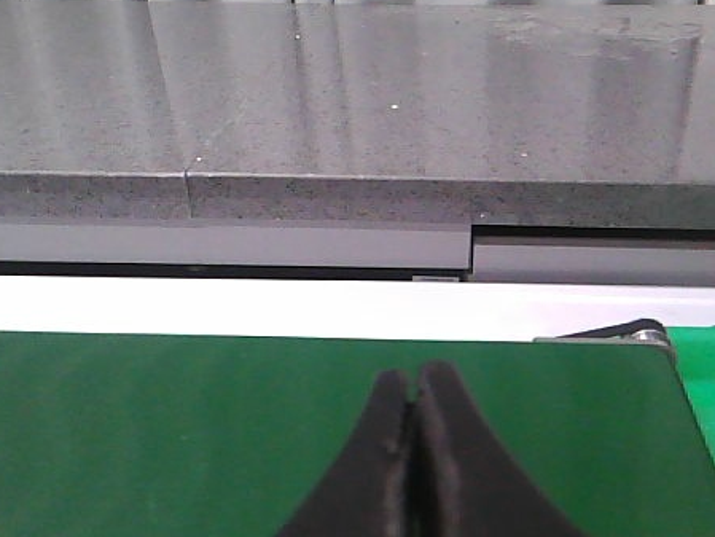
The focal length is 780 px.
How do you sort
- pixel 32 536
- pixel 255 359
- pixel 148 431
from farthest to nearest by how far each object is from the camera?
pixel 255 359 → pixel 148 431 → pixel 32 536

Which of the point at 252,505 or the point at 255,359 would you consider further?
the point at 255,359

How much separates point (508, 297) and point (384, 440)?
541 millimetres

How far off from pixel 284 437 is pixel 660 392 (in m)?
0.20

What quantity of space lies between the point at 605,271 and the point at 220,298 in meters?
0.31

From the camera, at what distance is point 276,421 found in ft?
1.33

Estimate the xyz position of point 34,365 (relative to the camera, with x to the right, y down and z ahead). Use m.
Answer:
(-0.178, 0.053, 0.454)

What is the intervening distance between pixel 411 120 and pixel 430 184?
0.13m

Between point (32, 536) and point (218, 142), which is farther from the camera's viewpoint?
point (218, 142)

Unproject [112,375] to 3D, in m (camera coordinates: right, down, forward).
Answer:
(-0.133, 0.057, 0.444)

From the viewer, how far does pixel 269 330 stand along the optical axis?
59.5 cm

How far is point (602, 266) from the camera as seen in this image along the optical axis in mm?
628

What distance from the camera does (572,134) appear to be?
657mm

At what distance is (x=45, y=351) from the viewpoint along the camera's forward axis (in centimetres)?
46.5

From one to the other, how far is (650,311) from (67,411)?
1.352ft

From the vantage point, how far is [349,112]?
0.72 meters

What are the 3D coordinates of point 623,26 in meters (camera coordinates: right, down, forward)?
(0.340, -0.309, 0.970)

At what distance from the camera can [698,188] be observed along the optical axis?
0.57 metres

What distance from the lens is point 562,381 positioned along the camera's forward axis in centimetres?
42.2

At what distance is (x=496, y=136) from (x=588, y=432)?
332mm

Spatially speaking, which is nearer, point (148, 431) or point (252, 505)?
point (252, 505)

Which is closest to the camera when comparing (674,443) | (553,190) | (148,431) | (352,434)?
(352,434)

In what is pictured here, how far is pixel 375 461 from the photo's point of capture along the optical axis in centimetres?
8.7
